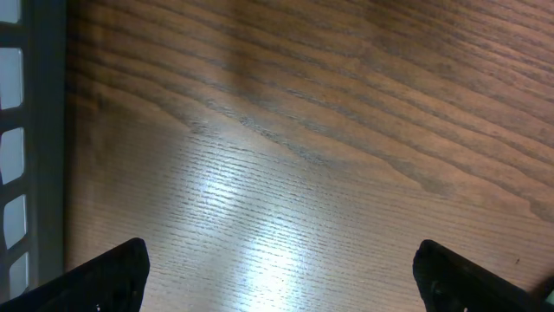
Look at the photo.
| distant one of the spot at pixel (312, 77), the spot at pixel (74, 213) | The spot at pixel (74, 213). |
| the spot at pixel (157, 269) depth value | 214 millimetres. |
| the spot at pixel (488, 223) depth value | 201 millimetres. |
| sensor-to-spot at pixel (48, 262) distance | 186 millimetres. |
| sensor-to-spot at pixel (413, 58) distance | 168 millimetres. |
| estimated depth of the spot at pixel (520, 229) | 202 millimetres. |
